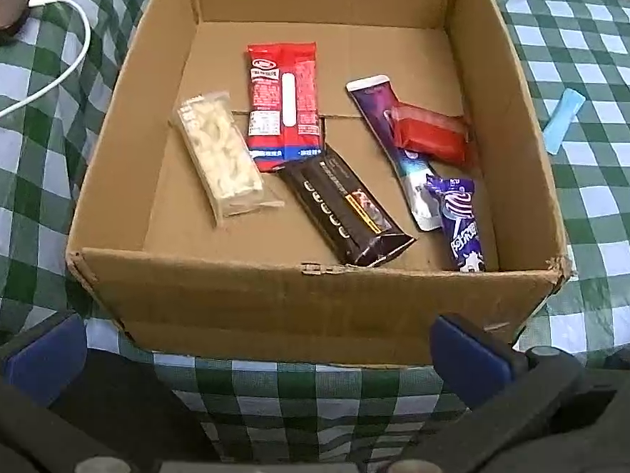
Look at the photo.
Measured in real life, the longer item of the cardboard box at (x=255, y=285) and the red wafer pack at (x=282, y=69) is the cardboard box.
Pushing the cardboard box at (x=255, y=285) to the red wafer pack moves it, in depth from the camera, farther
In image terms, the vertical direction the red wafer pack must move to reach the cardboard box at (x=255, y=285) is down.
